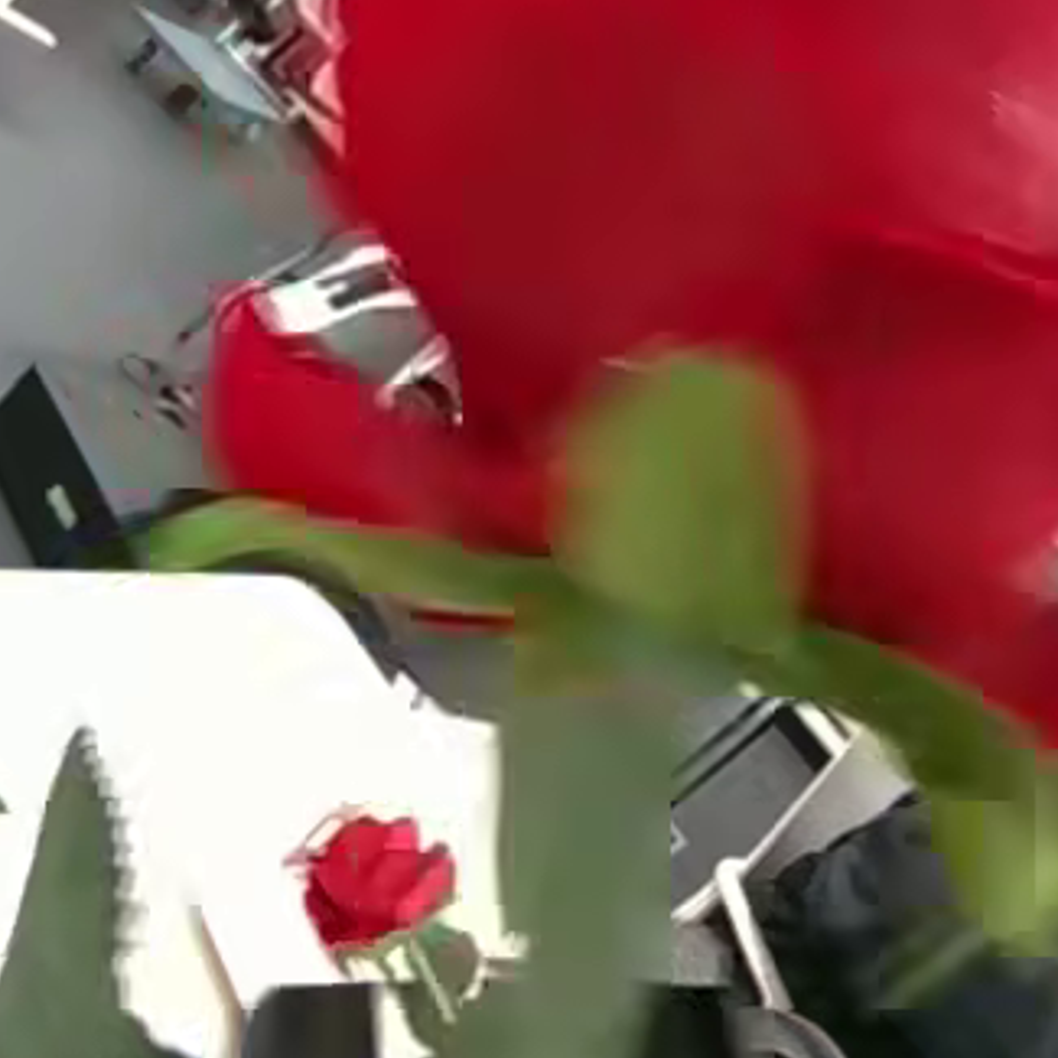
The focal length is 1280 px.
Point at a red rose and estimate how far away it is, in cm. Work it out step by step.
Pixel: (366, 880)
Edges: (308, 911), (436, 847)
Apparent size = sqrt((436 - 308)^2 + (911 - 847)^2) = 143 px
Actual size: about 7.8 cm
Distance from the camera = focal length * actual size / apparent size = 1280 * 7.8 / 143 = 69.8 cm
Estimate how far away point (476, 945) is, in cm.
75.5
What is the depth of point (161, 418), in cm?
253.7
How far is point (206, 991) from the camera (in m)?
0.622
